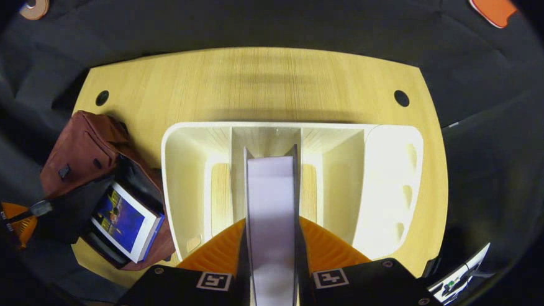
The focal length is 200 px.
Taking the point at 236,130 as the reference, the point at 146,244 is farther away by 0.071 m.
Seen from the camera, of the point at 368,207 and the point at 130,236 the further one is the point at 130,236.
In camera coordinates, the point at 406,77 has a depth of 0.476 m.
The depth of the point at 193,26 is 0.300 m.
